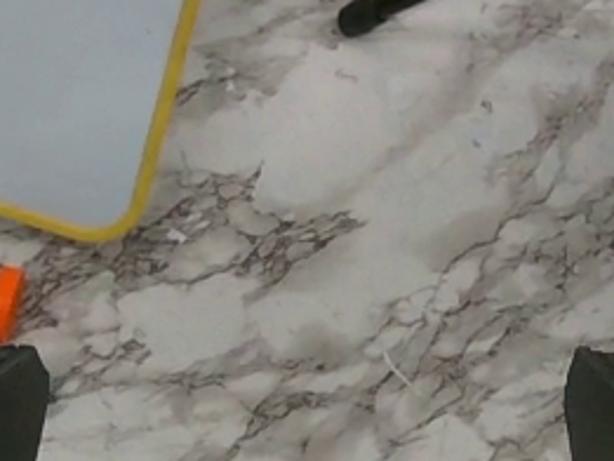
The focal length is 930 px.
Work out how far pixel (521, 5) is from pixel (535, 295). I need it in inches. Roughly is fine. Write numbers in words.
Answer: Seven inches
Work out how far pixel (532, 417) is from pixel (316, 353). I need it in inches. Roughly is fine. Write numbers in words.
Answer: Four inches
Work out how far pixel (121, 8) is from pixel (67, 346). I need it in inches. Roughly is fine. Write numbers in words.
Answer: Six inches
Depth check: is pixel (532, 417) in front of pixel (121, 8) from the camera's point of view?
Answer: No
